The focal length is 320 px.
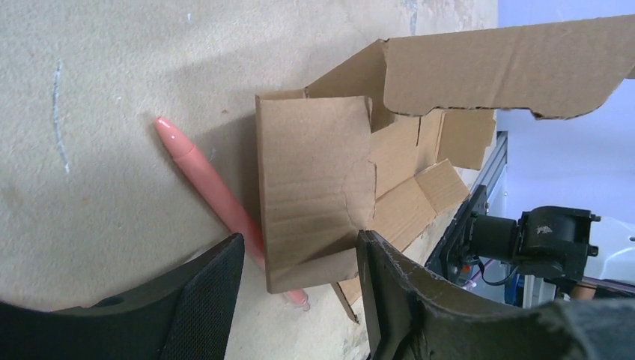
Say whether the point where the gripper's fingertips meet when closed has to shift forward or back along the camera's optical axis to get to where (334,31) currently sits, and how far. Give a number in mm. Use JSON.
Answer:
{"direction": "forward", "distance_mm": 64}

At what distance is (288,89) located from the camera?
0.186 metres

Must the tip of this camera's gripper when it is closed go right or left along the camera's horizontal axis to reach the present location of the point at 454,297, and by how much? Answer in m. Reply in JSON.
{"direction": "right", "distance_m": 0.040}

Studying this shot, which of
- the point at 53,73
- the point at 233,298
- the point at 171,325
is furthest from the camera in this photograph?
the point at 233,298

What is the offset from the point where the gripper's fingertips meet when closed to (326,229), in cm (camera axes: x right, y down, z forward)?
(1.0, -0.3, -0.1)

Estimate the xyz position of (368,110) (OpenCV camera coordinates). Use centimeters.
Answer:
(2.0, -3.0, 13.8)

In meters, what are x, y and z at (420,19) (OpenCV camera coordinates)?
(0.096, -0.157, 0.312)

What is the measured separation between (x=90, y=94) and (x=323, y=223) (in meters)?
0.101

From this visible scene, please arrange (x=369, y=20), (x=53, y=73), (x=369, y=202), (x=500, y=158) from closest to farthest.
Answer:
1. (x=53, y=73)
2. (x=369, y=202)
3. (x=369, y=20)
4. (x=500, y=158)

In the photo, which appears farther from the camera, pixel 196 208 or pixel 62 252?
pixel 196 208

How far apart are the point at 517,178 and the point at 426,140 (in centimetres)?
50.0

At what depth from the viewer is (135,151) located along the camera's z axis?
0.414 feet

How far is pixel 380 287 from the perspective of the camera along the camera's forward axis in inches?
4.61

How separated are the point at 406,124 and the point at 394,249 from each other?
19.1cm

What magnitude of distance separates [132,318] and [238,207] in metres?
0.097

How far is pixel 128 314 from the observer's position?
6.1cm

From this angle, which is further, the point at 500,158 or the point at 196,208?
the point at 500,158

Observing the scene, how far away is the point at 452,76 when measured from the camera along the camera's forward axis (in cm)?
10.6

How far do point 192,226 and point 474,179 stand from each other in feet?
1.628

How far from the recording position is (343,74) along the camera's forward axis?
14.9 cm

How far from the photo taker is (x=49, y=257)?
10.9 cm

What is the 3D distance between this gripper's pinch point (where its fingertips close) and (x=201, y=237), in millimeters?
50

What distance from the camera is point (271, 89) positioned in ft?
0.579

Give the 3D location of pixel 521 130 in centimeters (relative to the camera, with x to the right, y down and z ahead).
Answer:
(41.2, -10.4, 66.1)

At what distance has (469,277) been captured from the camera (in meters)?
0.495

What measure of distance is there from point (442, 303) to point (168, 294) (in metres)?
0.066
